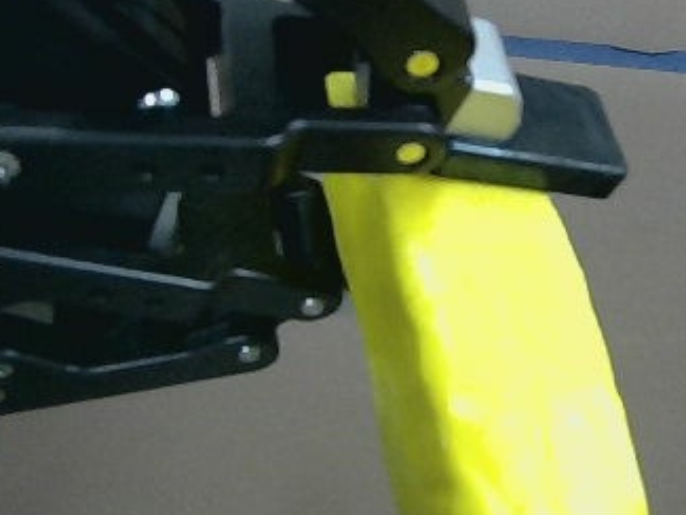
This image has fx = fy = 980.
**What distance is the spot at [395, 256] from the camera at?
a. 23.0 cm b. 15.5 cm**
b. 15.5 cm

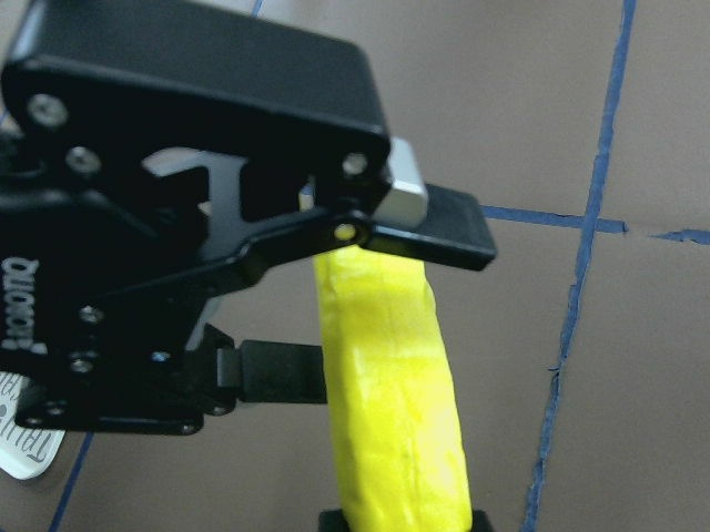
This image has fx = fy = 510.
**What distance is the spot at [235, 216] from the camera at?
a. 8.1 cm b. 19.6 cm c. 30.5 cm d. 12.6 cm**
d. 12.6 cm

